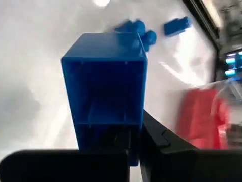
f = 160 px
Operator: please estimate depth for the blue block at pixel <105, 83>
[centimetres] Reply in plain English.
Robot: The distance from the camera to the blue block at pixel <105, 83> is 11 centimetres.
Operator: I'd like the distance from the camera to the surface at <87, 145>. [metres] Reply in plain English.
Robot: From the lens, the surface at <87, 145> is about 0.09 metres away.
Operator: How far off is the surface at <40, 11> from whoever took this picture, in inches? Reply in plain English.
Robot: The camera sees the surface at <40, 11> at a depth of 9 inches.
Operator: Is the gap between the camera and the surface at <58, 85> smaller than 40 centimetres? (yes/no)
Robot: Yes
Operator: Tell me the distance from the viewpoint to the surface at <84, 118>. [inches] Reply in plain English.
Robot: In camera coordinates, the surface at <84, 118> has a depth of 3 inches.
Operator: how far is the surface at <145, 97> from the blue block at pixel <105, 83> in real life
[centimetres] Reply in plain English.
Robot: The distance from the blue block at pixel <105, 83> to the surface at <145, 97> is 24 centimetres.
